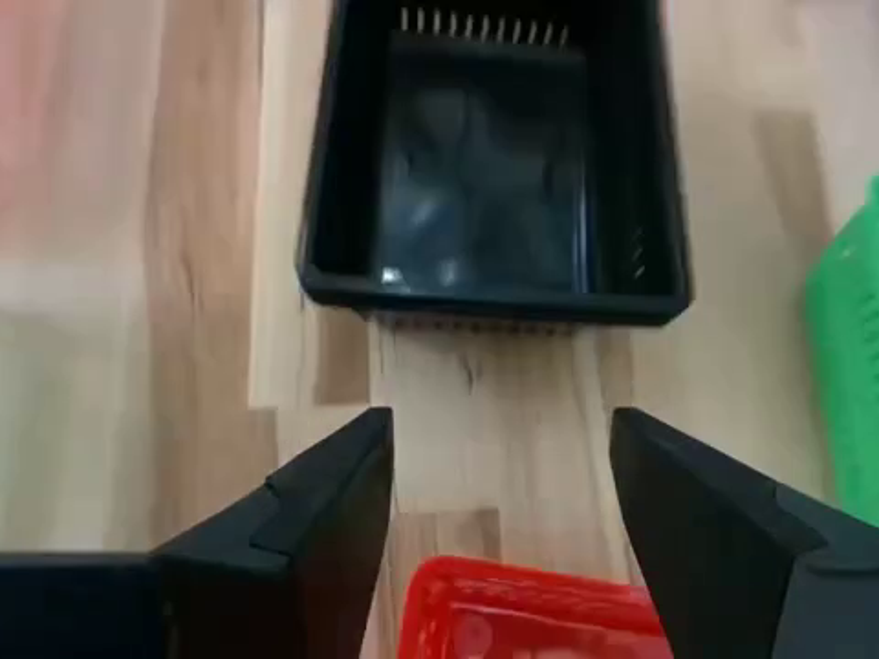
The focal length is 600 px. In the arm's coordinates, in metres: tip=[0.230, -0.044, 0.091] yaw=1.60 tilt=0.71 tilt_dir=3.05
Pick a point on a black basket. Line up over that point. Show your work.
Black basket: pixel (493, 207)
Where the gripper would land: (454, 497)
Gap right in the image: about 0.017 m
Gap up in the image: about 0.122 m
Image right, in the arm's axes = (cos(yaw), sin(yaw)) = (cos(1.60), sin(1.60)) = (-0.029, 1.000)
Image up, in the arm's axes = (-sin(yaw), cos(yaw)) = (-1.000, -0.029)
Move = gap right * image right + gap up * image up = 0.017 * (-0.029, 1.000) + 0.122 * (-1.000, -0.029) = (-0.122, 0.013) m
Goal = tip + move = (0.230, -0.044) + (-0.122, 0.013) = (0.108, -0.031) m
Length of the move = sqrt((-0.122)^2 + 0.013^2) = 0.123 m
Lined up to begin with (within 0.02 m)? 0.123 >= 0.02, so no
